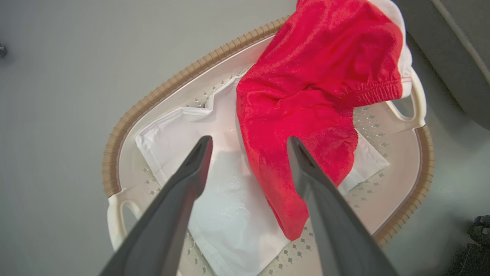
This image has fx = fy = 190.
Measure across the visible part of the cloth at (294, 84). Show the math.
Physical size ≈ 15.2 cm
Opposite edges: (259, 57), (356, 133)
Apparent size = √((356 - 259)² + (133 - 57)²) = 123 px
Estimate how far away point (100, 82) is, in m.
0.33
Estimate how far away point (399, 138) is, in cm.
21.1
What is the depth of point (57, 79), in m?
0.32
